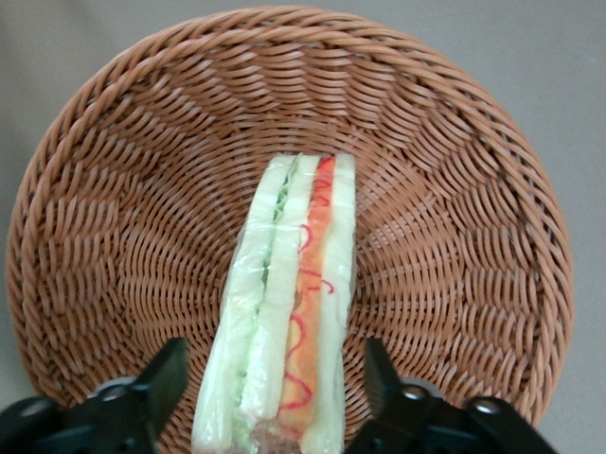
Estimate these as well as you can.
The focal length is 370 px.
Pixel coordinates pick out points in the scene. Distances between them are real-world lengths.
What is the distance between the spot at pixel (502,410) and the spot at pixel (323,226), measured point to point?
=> roughly 0.094 m
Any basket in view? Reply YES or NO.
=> YES.
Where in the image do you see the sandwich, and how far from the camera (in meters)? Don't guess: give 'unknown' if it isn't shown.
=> (289,312), 0.136 m
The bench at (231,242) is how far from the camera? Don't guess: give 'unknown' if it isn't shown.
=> unknown
